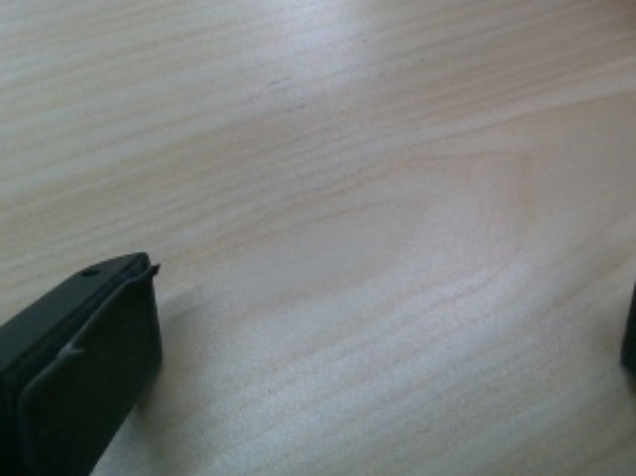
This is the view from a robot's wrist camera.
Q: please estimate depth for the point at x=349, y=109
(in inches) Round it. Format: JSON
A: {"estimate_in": 5}
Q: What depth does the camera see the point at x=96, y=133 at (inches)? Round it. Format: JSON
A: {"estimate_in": 5}
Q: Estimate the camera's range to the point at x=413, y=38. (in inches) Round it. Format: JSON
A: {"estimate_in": 5}
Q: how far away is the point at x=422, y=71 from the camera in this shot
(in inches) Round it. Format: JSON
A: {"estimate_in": 5}
